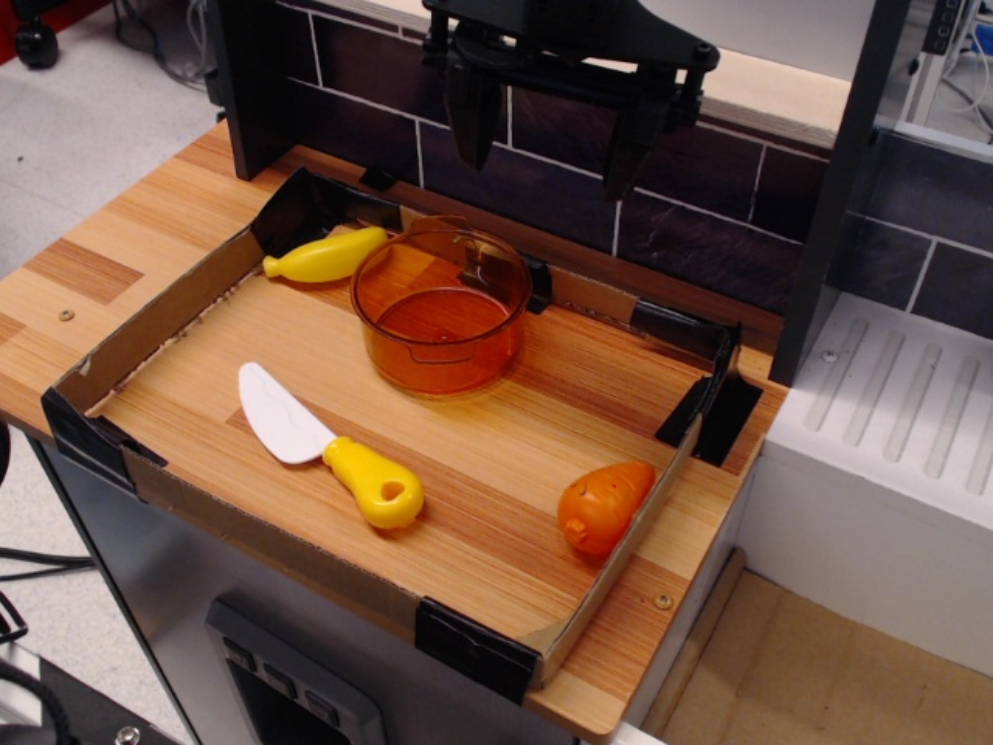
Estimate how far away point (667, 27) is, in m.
0.324
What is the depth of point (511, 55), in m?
0.339
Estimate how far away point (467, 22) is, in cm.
32.2
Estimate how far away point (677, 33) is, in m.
0.323
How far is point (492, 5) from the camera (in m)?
0.325
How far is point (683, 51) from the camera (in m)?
0.317
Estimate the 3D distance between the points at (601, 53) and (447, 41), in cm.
5.9
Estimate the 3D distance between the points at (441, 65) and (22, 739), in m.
0.253
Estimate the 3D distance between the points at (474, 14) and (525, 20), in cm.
2.0
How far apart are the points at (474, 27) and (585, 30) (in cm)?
4.0
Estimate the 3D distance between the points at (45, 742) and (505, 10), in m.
0.266
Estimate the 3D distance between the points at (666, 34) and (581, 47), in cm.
3.1
